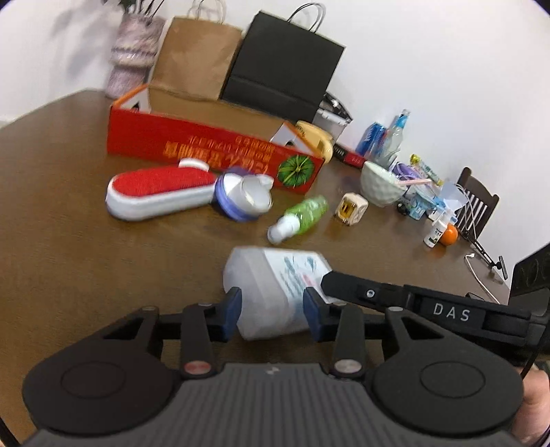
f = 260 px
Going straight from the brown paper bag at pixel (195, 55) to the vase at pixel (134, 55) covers 16 centimeters.
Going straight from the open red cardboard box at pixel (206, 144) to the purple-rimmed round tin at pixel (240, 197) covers 11 centimeters.
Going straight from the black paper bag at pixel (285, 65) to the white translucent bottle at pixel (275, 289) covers 61 centimeters.
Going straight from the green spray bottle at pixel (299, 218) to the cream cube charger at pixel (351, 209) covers 14 centimeters.
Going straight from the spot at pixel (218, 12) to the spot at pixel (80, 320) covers 78 centimeters.
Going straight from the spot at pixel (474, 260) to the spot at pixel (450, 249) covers 16 centimeters.
